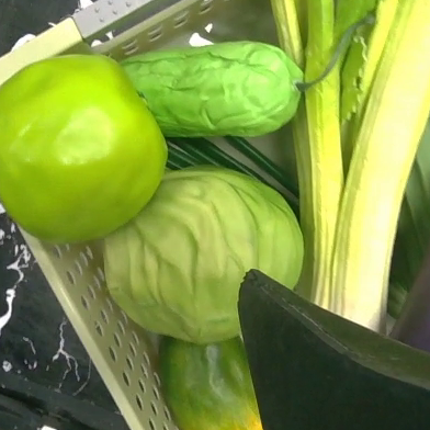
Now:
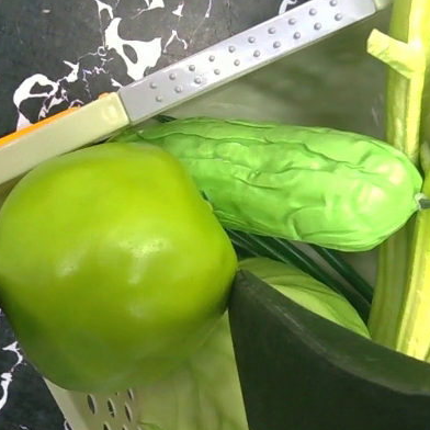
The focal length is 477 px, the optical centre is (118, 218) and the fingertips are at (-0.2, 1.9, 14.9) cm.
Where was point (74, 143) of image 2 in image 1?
[40, 56]
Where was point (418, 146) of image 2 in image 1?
[302, 46]
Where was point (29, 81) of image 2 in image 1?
[21, 40]
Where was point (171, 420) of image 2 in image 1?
[125, 271]
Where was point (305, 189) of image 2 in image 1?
[209, 83]
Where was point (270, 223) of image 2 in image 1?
[191, 117]
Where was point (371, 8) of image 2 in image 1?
out of view
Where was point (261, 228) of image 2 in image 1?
[186, 124]
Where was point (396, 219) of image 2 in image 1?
[280, 99]
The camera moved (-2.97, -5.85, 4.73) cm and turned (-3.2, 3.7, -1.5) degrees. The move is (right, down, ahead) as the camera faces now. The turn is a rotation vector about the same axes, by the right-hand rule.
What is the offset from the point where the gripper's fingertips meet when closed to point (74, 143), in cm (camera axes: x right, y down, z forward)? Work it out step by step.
Match in image 1: (40, 56)
Lens distortion: small
With the camera's turn undone = (40, 56) rotated by (3.2, -3.7, 1.5) degrees = (11, 21)
Disparity in y = 21 − 143 = -122 px
Pixels from centre = 21 − 218 = -197 px
Depth = (focal length × move down − pixels from centre × move ahead) ÷ disparity = (477 × (-5.85) − (-197) × 4.73) ÷ (-122) = (-2790.45 − (-931.81)) ÷ (-122) = -1858.64 ÷ (-122) = 15.2 cm
Right of the camera = (x − centre x) × depth ÷ focal length = (74 − 118) × 15.2 ÷ 477 = -1.4 cm
Down from the camera = (y − centre y) × depth ÷ focal length = (143 − 218) × 15.2 ÷ 477 = -2.4 cm
From the fingertips = (right, down, depth) − fingertips = (-1.4, -2.4, 15.2) − (-0.2, 1.9, 14.9) = (-1.2, -4.3, 0.3) cm
Would closing now pinch that exact spot? no
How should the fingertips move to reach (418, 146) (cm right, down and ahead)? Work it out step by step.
Match in image 1: (302, 46)
Lens distortion: small
With the camera's turn undone = (302, 46) rotated by (3.2, -3.7, 1.5) degrees = (276, 24)
Disparity in x = 276 − 418 = -142 px
Pixels from centre = 276 − 118 = 158 px
Depth = (focal length × move right − pixels from centre × move ahead) ÷ disparity = (477 × (-2.97) − 158 × 4.73) ÷ (-142) = (-1416.69 − 747.34) ÷ (-142) = -2164.03 ÷ (-142) = 15.2 cm
Right of the camera = (x − centre x) × depth ÷ focal length = (418 − 118) × 15.2 ÷ 477 = 9.6 cm
Down from the camera = (y − centre y) × depth ÷ focal length = (146 − 218) × 15.2 ÷ 477 = -2.3 cm
From the fingertips = (right, down, depth) − fingertips = (9.6, -2.3, 15.2) − (-0.2, 1.9, 14.9) = (9.8, -4.2, 0.3) cm
Would closing now pinch that exact spot? no
